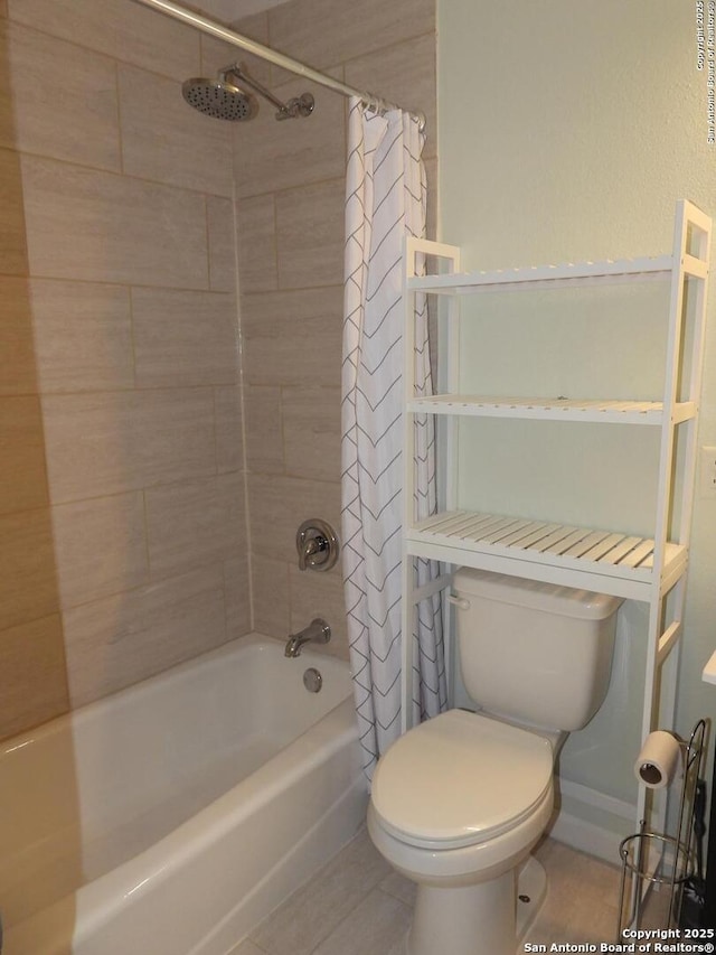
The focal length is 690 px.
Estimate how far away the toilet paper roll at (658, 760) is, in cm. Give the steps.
Endpoints: (658, 730), (658, 789)
True size ≈ 11.4 cm
Apparent size = 789 - 730 = 59 px
Depth = focal length · true size / apparent size = 690 · 11.4 / 59 = 133.3 cm
